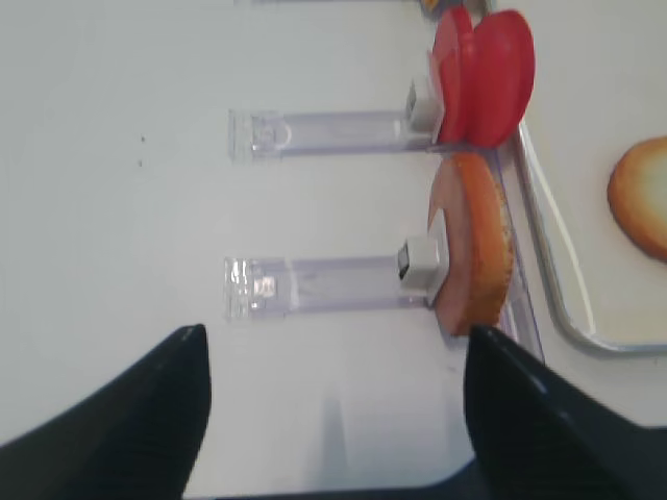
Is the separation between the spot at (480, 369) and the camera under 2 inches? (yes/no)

No.

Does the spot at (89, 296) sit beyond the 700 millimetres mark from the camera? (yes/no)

No.

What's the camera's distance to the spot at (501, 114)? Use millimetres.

Approx. 311 millimetres.

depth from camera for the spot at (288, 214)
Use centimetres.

Approx. 34.3 centimetres.

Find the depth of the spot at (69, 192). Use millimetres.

Approx. 346 millimetres.

